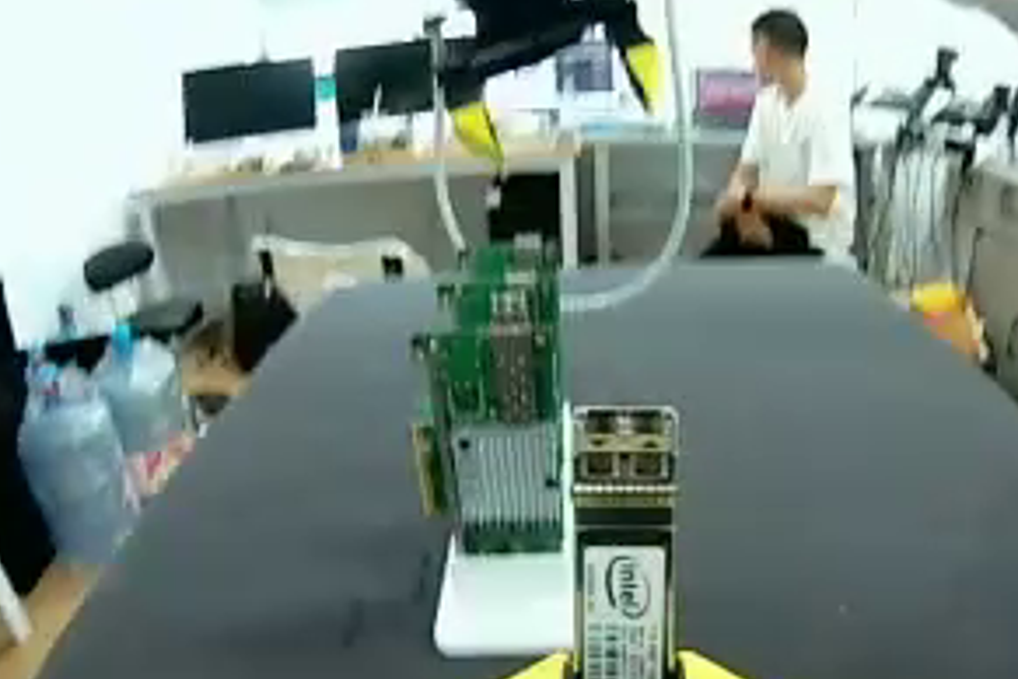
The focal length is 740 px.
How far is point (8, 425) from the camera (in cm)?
132.1
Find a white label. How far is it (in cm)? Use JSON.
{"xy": [624, 579], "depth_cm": 11.1}
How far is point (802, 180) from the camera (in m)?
2.179
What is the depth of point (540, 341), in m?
0.318
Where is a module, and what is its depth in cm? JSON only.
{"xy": [491, 421], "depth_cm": 32.9}
